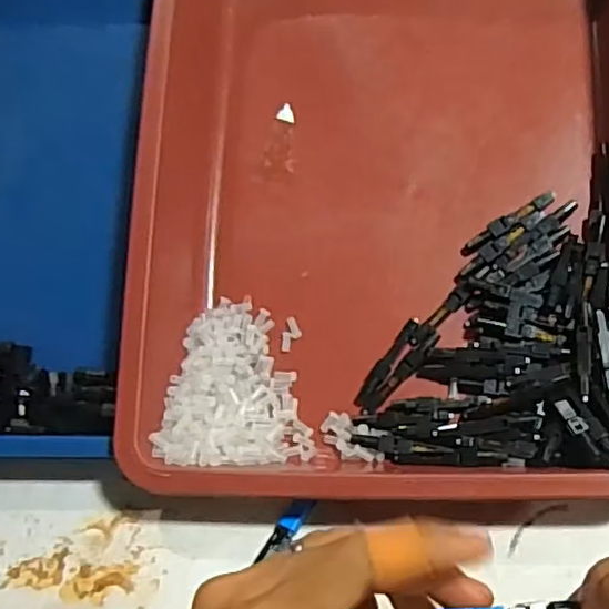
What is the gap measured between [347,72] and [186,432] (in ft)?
0.763

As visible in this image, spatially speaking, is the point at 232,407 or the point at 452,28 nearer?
the point at 232,407

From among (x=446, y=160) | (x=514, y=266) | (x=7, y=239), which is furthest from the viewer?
(x=7, y=239)

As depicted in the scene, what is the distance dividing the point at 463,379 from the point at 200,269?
0.157 metres

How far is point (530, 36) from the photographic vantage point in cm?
42.0

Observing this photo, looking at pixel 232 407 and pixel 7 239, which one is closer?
pixel 232 407

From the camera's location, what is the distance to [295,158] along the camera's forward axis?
0.428 metres

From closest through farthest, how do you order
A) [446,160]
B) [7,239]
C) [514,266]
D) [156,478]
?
[156,478] < [514,266] < [446,160] < [7,239]

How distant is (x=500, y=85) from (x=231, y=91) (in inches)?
6.21

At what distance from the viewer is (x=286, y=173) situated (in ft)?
1.396

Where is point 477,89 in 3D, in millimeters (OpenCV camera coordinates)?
(105, -126, 419)

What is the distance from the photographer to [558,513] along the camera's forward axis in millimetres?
322

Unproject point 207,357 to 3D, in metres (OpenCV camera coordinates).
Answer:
(-0.048, 0.030, 0.385)

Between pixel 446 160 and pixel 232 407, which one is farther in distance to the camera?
pixel 446 160

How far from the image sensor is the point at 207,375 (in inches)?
14.85

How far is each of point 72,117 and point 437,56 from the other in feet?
0.919

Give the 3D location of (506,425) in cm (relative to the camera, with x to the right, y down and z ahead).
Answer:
(10.4, 6.2, 34.1)

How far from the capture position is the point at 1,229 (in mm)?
529

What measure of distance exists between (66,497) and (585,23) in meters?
0.396

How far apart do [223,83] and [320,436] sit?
8.47 inches

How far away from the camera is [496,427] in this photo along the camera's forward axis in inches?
13.45

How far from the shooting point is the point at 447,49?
0.430 metres

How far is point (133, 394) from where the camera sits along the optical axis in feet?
1.155
